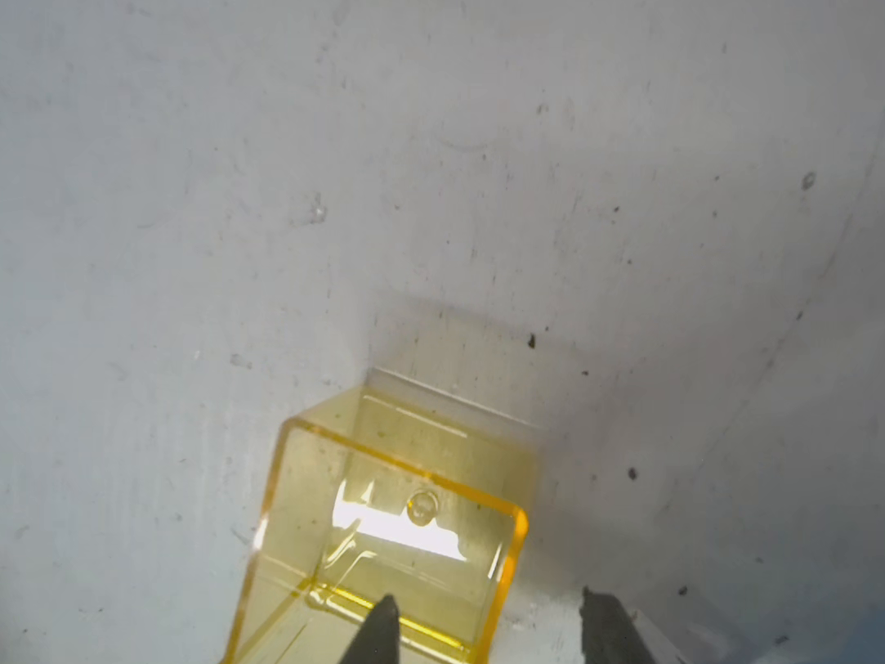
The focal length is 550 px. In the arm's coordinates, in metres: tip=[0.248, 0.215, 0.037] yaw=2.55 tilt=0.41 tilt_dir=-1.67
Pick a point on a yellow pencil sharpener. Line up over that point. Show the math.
Yellow pencil sharpener: at (404, 474)
Where the gripper would land: (490, 543)
Offset right in the picture ≈ -0.019 m
Offset up in the picture ≈ 0.012 m
Picture right, in the arm's axes = (cos(yaw), sin(yaw)) = (cos(2.55), sin(2.55)) = (-0.830, 0.558)
Picture up, in the arm's axes = (-sin(yaw), cos(yaw)) = (-0.558, -0.830)
Move = offset right · picture right + offset up · picture up = -0.019 · (-0.830, 0.558) + 0.012 · (-0.558, -0.830) = (0.009, -0.021) m
New position = tip + move = (0.248, 0.215) + (0.009, -0.021) = (0.257, 0.194) m
Distance to move = √(0.009² + (-0.021)²) = 0.023 m
Lined up before moving (within 0.02 m)? 0.023 ≥ 0.02, so no
